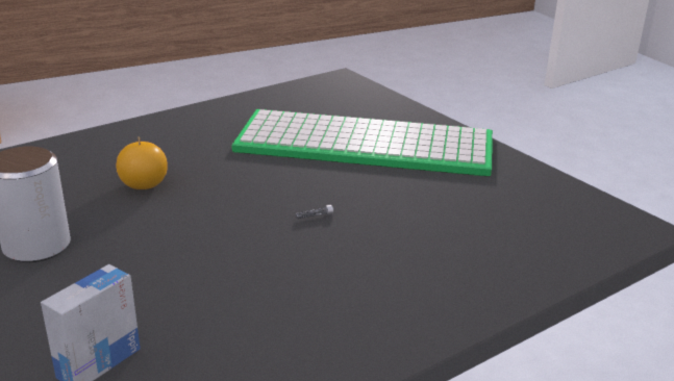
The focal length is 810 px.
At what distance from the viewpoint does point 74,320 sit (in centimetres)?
67.4

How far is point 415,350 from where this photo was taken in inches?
29.98

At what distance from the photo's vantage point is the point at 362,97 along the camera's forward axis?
1.325 m

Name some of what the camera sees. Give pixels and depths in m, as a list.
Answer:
- can (27, 203): 0.842 m
- box (91, 326): 0.692 m
- bolt (308, 213): 0.969 m
- keyboard (368, 142): 1.132 m

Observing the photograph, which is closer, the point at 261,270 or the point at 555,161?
the point at 261,270

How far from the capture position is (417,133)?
1.163 m

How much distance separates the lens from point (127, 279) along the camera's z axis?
2.336 feet

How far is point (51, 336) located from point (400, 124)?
0.644 m

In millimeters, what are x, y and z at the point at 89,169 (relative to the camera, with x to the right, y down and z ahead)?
(-333, -29, 1080)

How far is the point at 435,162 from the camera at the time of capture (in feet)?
3.564

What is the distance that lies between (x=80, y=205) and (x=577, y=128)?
2.220m

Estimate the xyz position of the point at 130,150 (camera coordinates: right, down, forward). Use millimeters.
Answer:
(-257, -50, 1004)

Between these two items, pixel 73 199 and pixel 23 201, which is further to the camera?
pixel 73 199

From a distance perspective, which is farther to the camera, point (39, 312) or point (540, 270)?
point (540, 270)

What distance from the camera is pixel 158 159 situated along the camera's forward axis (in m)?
1.010

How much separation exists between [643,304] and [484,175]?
1061 millimetres

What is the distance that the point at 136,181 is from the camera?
39.51 inches

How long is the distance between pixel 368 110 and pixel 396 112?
0.044 meters
